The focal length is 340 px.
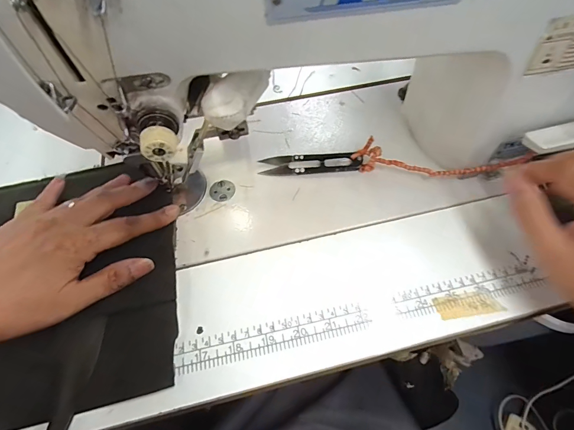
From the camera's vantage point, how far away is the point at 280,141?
36.6 centimetres

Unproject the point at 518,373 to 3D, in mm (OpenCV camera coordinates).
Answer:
(591, 403, 834)

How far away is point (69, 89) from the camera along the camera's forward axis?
194 mm

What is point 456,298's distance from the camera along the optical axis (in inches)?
10.63

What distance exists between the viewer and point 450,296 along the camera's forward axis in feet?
0.888

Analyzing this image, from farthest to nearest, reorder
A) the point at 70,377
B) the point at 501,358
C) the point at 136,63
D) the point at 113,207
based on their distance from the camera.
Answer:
the point at 501,358 → the point at 113,207 → the point at 70,377 → the point at 136,63

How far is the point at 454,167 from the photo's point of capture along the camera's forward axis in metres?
0.318

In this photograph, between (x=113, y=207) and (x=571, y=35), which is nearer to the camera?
(x=571, y=35)

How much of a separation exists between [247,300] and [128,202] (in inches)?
5.65

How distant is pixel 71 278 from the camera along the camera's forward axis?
0.876 ft

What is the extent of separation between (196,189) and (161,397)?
180mm

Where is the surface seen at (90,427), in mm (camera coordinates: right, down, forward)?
(-135, 146, 248)

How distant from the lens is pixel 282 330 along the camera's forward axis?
269 mm

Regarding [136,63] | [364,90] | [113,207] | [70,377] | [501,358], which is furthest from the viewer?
[501,358]

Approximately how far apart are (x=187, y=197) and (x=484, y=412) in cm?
95.5

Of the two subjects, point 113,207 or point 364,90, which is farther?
point 364,90

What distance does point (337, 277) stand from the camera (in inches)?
11.36

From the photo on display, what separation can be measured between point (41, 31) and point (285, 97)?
263 mm

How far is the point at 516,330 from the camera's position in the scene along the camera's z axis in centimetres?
80.9

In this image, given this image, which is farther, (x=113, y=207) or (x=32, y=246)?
(x=113, y=207)

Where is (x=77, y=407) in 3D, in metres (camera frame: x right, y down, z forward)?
(-0.143, 0.133, 0.249)

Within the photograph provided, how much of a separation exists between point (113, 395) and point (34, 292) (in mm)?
90

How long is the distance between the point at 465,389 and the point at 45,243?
3.348ft
